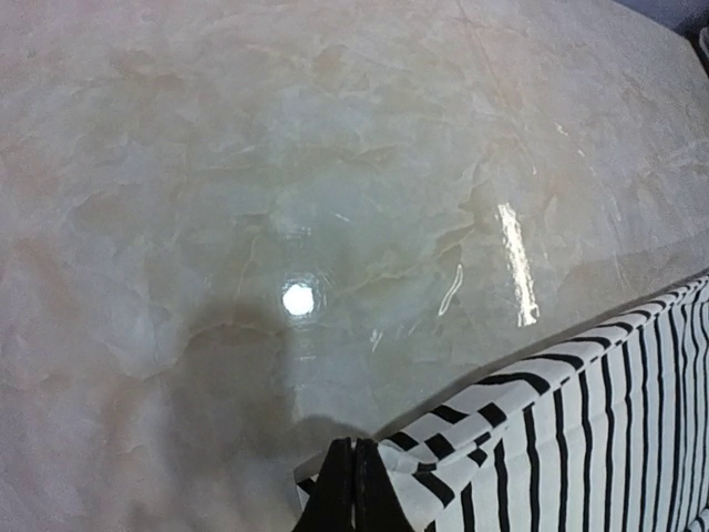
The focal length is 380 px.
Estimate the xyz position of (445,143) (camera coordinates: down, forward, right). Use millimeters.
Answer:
(-54, 166, 44)

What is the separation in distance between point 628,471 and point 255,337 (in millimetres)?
223

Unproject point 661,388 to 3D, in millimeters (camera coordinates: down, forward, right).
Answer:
(81, 172, 195)

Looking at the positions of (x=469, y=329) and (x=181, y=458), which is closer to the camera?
(x=181, y=458)

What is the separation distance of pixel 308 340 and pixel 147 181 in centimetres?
9.0

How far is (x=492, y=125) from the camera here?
0.175m

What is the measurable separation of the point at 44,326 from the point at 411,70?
203 mm

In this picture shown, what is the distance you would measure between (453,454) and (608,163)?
19.3 cm

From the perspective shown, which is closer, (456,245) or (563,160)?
(456,245)

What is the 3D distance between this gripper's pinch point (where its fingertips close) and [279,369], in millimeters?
50

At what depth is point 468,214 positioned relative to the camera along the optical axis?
0.530ft

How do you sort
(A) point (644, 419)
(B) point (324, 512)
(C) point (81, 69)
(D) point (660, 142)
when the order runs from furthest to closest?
(D) point (660, 142) > (A) point (644, 419) > (C) point (81, 69) > (B) point (324, 512)

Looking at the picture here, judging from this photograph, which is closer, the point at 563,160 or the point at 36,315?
the point at 36,315

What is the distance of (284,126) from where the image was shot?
151 mm

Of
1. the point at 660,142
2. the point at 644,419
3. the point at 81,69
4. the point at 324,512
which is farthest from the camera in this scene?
the point at 660,142

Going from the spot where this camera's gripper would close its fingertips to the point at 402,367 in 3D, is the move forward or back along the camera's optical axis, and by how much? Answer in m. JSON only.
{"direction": "forward", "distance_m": 0.050}

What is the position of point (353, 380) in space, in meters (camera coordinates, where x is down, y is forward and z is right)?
(0.046, 0.138, 0.001)

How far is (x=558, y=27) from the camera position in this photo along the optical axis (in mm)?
211

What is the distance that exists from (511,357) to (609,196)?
0.121 m

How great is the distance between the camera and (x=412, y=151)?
161mm

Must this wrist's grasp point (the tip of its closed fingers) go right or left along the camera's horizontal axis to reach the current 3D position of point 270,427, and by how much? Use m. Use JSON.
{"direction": "left", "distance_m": 0.030}

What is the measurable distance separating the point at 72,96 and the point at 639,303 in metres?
0.324

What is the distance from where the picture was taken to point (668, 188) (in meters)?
0.207

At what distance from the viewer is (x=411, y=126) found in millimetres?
164

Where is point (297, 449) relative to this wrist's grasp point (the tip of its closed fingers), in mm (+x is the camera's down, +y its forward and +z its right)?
(19, 36, -21)

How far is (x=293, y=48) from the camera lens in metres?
0.159

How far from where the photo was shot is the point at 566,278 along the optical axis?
0.168 m
